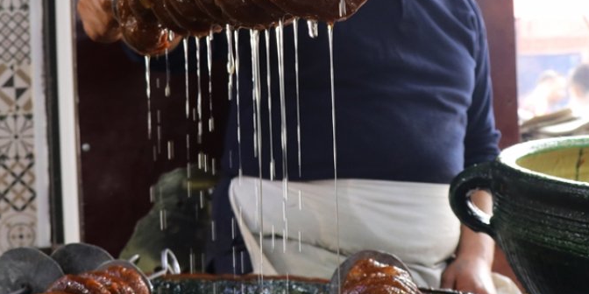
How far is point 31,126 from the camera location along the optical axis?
257 centimetres

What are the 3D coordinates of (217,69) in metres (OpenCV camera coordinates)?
(-0.22, -0.22, 2.30)

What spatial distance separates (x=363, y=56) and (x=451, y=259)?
0.63 m

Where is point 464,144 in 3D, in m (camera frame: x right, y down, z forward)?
(0.49, -0.01, 2.36)

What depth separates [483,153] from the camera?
2.36m

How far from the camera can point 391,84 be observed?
2259mm

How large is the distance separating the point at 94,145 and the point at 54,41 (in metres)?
0.38

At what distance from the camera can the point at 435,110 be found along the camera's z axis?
90.0 inches

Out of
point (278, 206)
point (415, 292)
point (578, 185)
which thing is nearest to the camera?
point (578, 185)

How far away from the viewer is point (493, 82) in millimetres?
2358

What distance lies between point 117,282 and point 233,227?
0.91 meters

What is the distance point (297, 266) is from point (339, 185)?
10.1 inches

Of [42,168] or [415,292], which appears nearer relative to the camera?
[415,292]

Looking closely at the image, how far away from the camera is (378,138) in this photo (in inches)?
88.4

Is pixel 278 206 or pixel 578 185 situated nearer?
pixel 578 185

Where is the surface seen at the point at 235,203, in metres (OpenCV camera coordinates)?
(-0.17, 0.16, 2.28)

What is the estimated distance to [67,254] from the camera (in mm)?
1612

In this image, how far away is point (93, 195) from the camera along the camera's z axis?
2.38m

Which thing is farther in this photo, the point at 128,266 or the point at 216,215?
the point at 216,215

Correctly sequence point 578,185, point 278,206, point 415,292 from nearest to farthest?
point 578,185
point 415,292
point 278,206

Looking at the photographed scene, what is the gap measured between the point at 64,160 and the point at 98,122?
22 cm

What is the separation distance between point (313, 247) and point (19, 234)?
3.33 feet

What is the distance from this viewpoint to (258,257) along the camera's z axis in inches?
89.4
